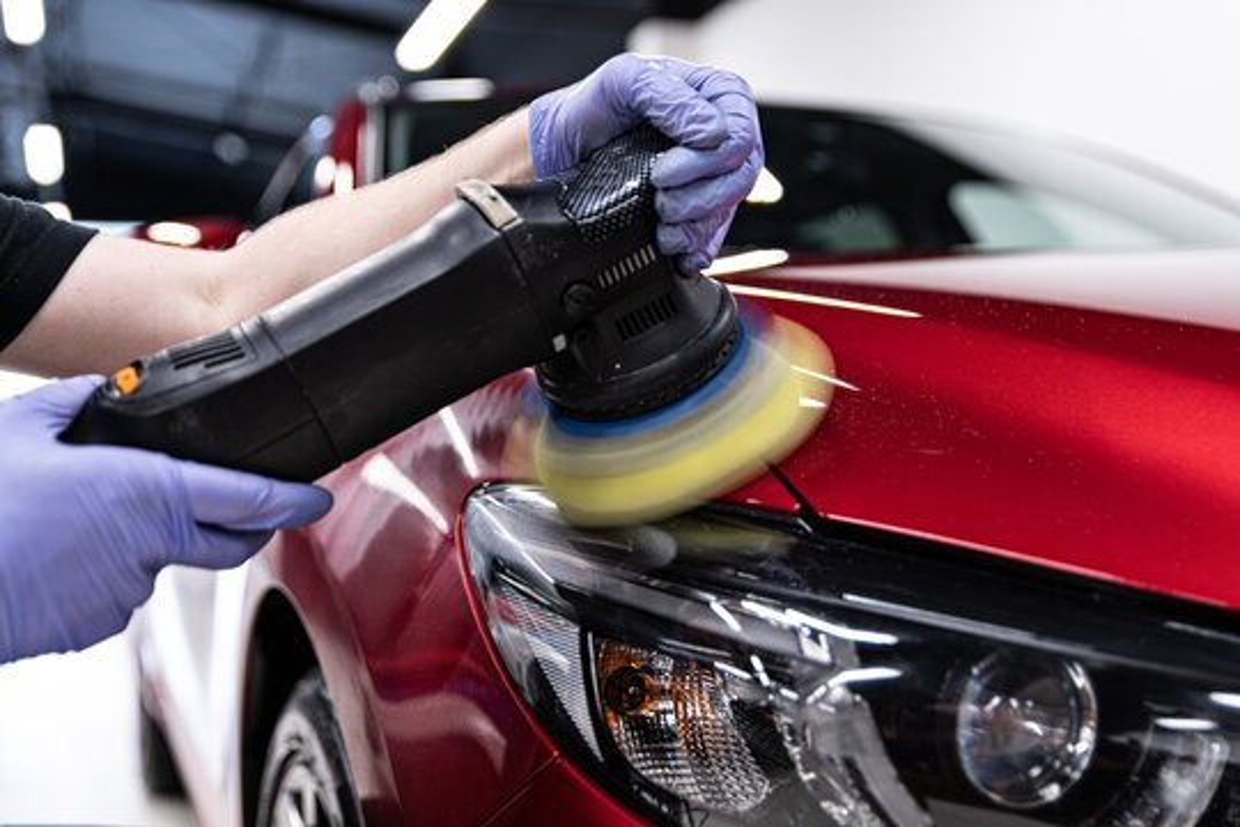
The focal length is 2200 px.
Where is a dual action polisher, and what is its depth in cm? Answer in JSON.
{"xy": [478, 327], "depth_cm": 107.7}
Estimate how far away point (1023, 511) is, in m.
1.015
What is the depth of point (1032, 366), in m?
1.130
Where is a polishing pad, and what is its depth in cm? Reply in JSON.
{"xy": [692, 433], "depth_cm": 108.8}
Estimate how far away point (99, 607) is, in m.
1.134
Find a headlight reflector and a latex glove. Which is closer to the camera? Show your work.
Headlight reflector: pixel (1025, 729), depth ≈ 99.1 cm
Latex glove: pixel (680, 118), depth ≈ 113.1 cm
Depths: 99.1 < 113.1
Answer: headlight reflector
